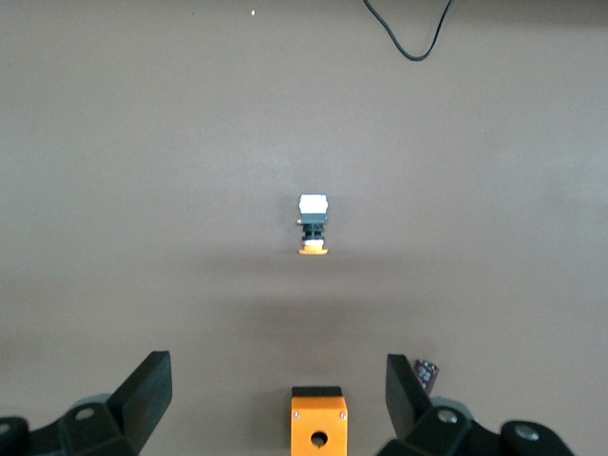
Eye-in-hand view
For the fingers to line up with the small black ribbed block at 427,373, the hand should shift eighteen centimetres to the right.
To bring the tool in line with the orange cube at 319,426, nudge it right.
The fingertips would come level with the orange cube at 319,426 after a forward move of twenty-eight centimetres.
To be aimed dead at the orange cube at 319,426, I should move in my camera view down.
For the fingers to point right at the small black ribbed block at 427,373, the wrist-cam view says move down.
